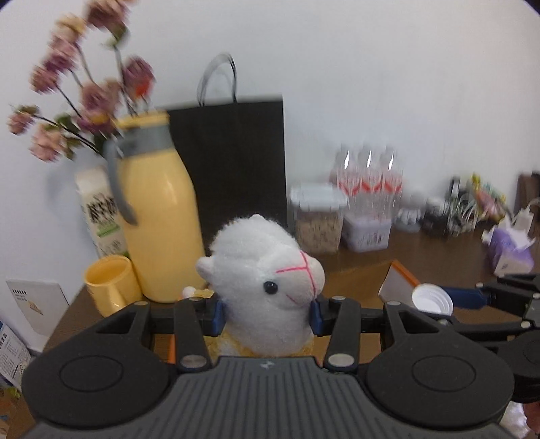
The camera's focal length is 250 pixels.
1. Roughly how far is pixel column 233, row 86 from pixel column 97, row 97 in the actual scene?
30.3 cm.
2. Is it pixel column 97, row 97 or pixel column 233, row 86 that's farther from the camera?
Pixel column 233, row 86.
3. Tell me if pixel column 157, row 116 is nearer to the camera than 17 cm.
No.
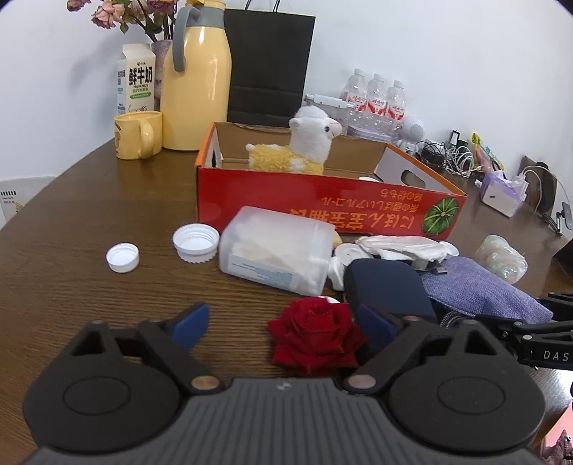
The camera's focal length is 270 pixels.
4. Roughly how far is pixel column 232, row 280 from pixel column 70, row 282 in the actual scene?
14.9 cm.
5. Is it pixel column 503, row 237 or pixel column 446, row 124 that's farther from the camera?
Pixel column 446, row 124.
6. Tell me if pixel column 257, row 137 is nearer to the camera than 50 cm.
Yes.
